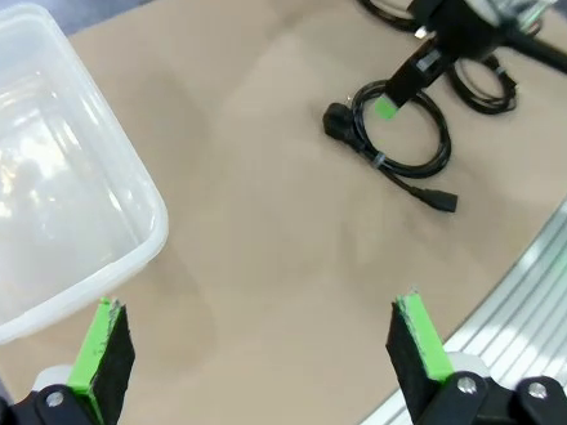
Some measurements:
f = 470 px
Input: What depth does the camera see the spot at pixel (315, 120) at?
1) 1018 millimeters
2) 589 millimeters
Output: 2
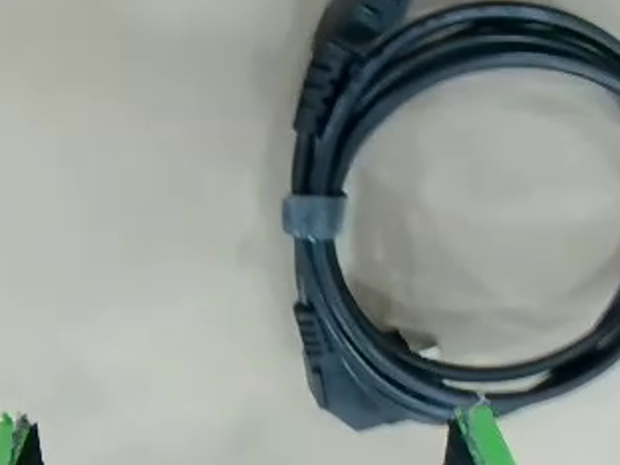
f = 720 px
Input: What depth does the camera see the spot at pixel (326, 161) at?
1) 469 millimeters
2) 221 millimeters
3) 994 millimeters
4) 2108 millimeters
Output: 2
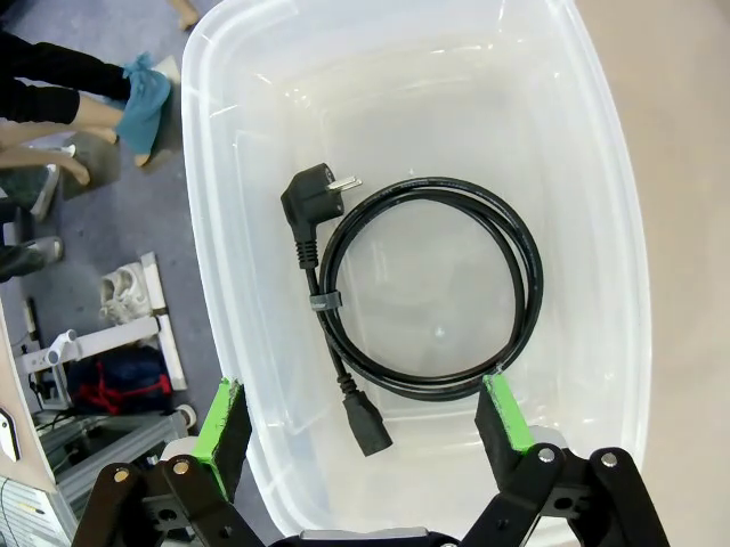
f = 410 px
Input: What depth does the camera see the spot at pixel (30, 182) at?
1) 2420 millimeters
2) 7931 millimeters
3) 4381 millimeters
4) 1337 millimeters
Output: 4
